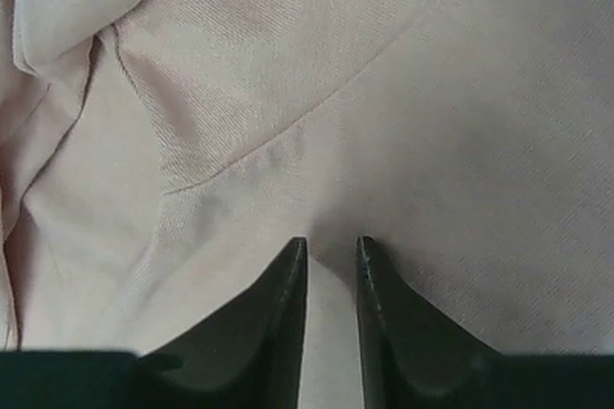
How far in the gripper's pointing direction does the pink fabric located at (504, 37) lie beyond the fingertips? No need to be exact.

Around 2cm to go.

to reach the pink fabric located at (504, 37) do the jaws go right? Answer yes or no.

Yes

